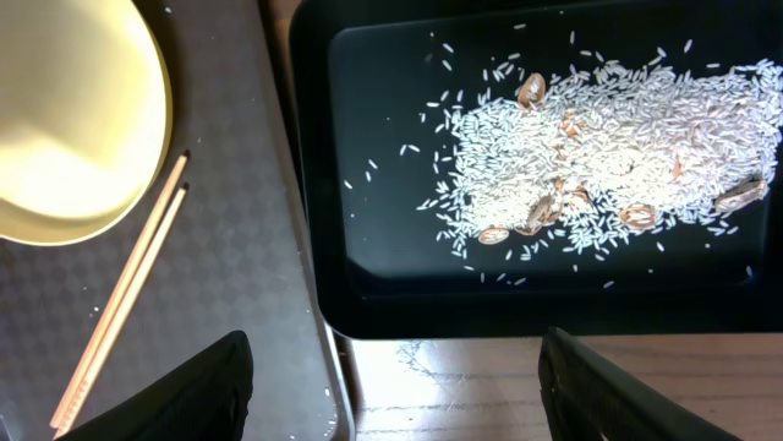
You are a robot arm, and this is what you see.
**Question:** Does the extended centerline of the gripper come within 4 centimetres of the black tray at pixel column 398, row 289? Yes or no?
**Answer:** no

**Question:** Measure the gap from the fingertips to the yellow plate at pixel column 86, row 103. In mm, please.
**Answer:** 275

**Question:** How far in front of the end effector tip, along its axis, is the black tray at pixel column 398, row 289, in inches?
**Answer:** 5.7

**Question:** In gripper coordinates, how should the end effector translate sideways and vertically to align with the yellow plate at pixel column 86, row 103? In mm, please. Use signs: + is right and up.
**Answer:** [-196, 33]

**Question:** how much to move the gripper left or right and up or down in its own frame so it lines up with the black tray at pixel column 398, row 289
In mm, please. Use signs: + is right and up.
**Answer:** [6, -78]

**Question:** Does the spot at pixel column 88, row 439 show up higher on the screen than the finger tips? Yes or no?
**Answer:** no

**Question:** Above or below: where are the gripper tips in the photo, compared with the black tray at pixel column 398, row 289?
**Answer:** below

